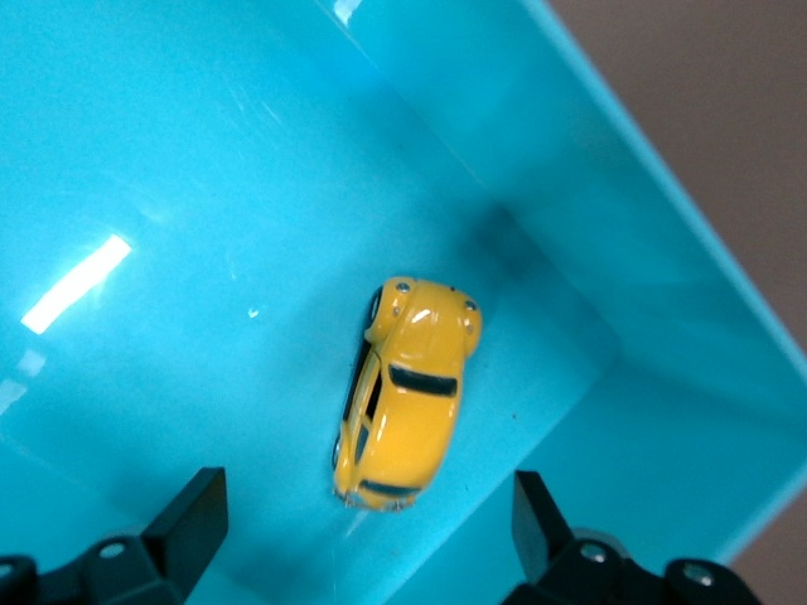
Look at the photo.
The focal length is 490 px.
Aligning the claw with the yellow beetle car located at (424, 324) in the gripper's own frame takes 2 cm right and 5 cm up.
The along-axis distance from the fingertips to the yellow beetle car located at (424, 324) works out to 4 cm.
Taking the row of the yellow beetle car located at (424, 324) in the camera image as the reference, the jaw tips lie below it.
